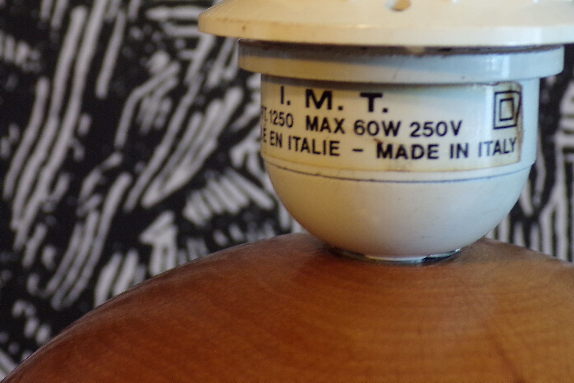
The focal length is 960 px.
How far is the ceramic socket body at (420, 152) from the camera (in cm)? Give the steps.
Endpoints: (239, 58), (562, 58)
Physical span: about 4.6 cm
Apparent span = 562 - 239 = 323 px
Distance = focal length * physical span / apparent span = 960 * 4.6 / 323 = 13.7 cm
